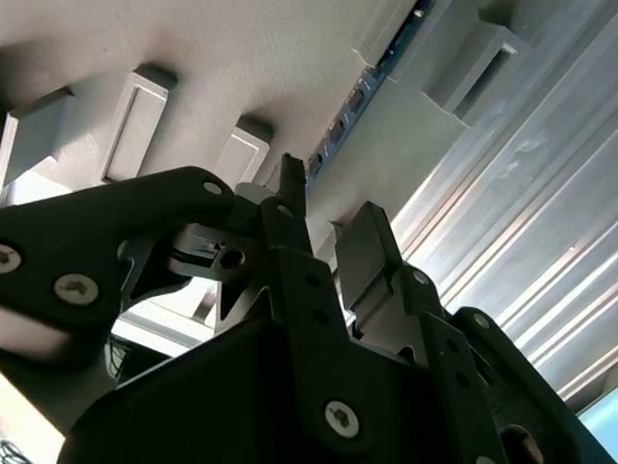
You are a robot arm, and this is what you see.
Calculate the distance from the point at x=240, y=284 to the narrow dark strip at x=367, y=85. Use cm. around 10.3 cm
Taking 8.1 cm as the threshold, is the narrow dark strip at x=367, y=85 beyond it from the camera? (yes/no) yes
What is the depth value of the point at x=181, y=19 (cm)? around 17.6 cm
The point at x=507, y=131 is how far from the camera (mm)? around 209 mm
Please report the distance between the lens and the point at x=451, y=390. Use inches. around 3.3 in
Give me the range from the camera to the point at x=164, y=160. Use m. around 0.207 m
